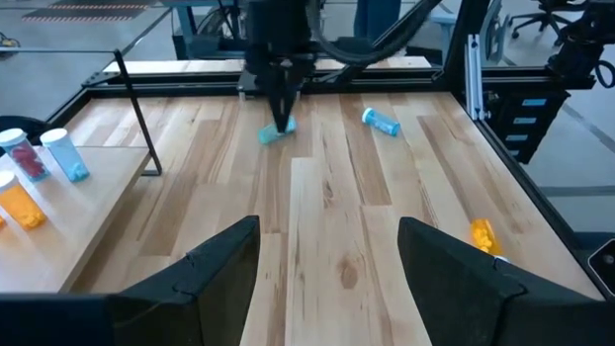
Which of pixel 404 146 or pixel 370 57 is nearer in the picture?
pixel 370 57

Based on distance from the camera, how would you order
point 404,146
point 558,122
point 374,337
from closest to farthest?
point 374,337 < point 404,146 < point 558,122

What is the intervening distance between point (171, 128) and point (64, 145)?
0.674 feet

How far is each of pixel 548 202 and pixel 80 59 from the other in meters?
3.577

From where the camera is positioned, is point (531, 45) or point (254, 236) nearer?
point (254, 236)

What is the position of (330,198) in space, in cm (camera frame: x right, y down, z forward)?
(3.0, 3.3, 42.2)

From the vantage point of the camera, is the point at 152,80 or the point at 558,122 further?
the point at 558,122

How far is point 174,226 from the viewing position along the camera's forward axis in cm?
38.8

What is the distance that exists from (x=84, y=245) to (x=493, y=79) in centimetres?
72.3

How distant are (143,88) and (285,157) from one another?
0.361m

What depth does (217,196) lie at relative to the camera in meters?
0.426

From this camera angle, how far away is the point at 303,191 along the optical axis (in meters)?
0.433

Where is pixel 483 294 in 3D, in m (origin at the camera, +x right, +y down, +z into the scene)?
(0.036, 0.025, 0.066)

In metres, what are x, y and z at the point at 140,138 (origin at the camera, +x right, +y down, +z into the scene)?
(-0.277, -0.057, 0.529)

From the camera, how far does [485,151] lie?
492mm

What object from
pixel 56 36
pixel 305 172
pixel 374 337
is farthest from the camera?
pixel 56 36

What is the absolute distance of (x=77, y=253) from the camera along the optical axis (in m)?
0.304

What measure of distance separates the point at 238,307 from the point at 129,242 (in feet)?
1.150

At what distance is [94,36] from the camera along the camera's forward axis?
3.315 metres

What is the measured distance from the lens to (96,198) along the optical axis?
36.1 cm

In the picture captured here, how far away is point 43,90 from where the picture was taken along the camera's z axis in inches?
95.88

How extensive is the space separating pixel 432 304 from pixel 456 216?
1.128ft

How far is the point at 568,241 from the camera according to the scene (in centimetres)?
35.9
